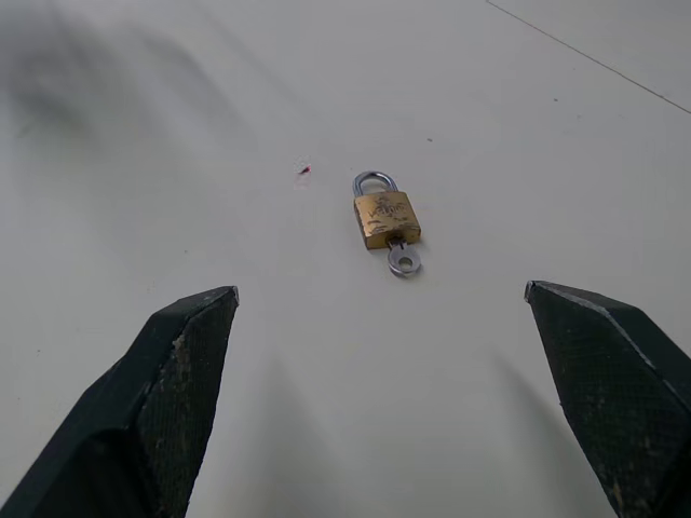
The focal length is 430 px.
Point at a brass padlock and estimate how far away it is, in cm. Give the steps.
Position in the image: (387, 220)
Edge pixels: (362, 230), (415, 215)
Size in the image = sqrt((415 - 362)^2 + (230 - 215)^2) = 55 px
Actual size: about 2.4 cm
Depth = focal length * actual size / size in the image = 430 * 2.4 / 55 = 18.8 cm
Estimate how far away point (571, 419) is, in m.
0.083
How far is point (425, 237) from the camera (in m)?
0.187
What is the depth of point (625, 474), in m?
0.067
